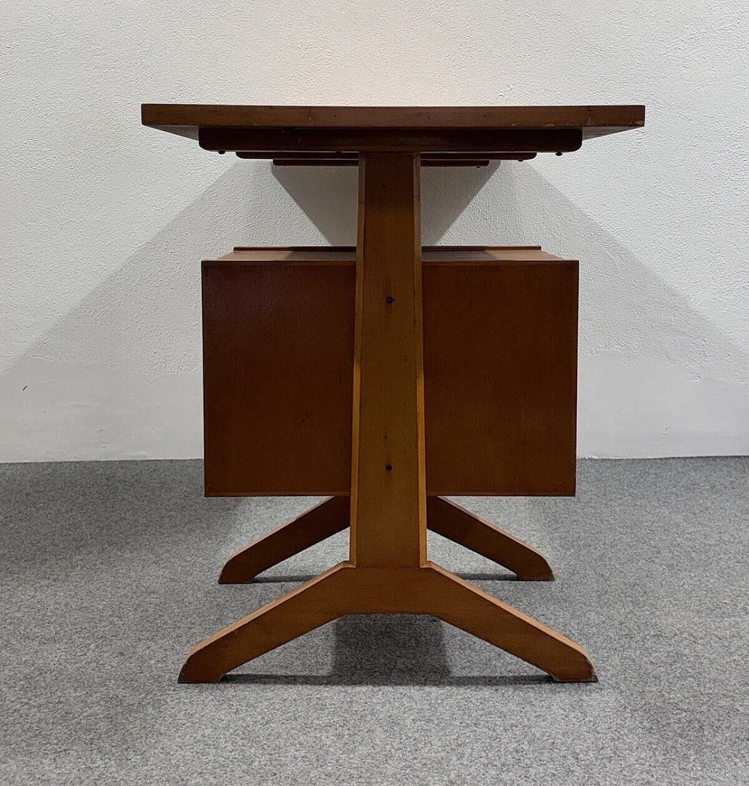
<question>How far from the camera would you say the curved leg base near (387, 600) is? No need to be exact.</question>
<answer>1.8 meters</answer>
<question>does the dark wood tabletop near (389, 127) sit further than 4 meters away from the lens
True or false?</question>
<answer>false</answer>
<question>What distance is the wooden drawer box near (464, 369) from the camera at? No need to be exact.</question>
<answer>1.8 meters</answer>
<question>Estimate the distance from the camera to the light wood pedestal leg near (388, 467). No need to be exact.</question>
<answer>1.8 meters</answer>
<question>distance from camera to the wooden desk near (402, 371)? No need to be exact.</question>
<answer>1.8 meters</answer>
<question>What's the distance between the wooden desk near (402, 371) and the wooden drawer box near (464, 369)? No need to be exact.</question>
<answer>0.1 meters</answer>
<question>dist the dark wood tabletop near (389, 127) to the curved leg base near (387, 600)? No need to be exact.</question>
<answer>0.6 meters</answer>
